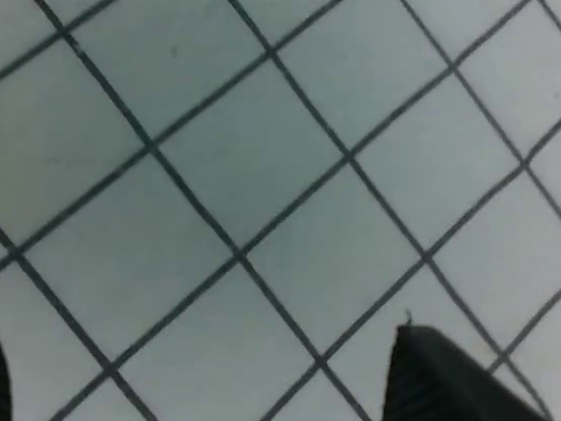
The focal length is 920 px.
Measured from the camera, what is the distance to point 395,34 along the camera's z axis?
0.29m

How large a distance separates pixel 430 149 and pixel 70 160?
0.12 metres

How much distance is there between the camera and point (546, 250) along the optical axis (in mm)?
308

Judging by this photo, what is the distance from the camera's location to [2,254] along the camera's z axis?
23.0cm

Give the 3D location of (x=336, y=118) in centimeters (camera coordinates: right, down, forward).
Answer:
(1.7, -2.8, 28.0)

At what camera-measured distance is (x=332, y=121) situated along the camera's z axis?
27.9cm

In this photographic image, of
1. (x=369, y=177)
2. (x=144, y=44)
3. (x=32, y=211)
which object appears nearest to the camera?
(x=32, y=211)

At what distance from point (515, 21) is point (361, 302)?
0.11 meters

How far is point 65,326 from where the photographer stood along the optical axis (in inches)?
9.27

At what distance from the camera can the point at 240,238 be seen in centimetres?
26.1

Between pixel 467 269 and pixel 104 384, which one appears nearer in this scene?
pixel 104 384

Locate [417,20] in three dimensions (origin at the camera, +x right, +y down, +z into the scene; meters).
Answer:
(0.043, -0.061, 0.298)

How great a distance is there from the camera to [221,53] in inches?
10.45

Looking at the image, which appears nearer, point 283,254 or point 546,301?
point 283,254

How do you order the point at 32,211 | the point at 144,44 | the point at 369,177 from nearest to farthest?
1. the point at 32,211
2. the point at 144,44
3. the point at 369,177

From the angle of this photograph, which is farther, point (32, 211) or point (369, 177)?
point (369, 177)

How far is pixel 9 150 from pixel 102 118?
27 mm

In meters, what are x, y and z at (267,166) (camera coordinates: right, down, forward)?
(-0.004, -0.013, 0.267)

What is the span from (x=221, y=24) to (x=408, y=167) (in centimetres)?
7.3

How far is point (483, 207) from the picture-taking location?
29.9 cm

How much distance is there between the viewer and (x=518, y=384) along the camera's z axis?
0.30 meters

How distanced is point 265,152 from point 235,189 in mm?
15

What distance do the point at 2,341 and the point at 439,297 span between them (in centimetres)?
13.1
